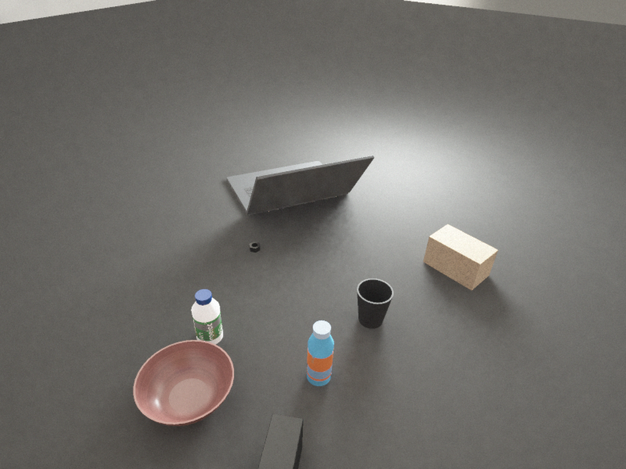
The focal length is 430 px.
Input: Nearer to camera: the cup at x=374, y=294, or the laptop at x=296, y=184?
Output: cup
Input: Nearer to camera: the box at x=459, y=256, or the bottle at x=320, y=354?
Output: bottle
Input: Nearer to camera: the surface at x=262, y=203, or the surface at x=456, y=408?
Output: surface at x=456, y=408
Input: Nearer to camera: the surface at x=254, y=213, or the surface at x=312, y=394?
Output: surface at x=312, y=394
